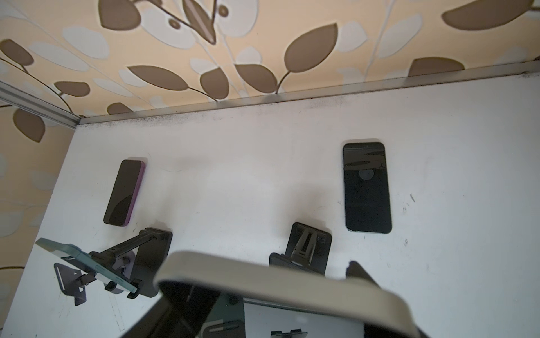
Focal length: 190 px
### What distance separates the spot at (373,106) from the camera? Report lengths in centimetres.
~37.4 cm

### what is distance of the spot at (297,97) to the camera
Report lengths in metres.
~0.432 m

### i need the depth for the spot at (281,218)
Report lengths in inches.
~13.9 in

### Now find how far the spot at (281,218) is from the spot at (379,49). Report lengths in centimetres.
~35.0 cm

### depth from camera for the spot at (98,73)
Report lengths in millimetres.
~397 mm

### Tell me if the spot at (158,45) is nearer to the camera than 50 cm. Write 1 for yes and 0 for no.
1

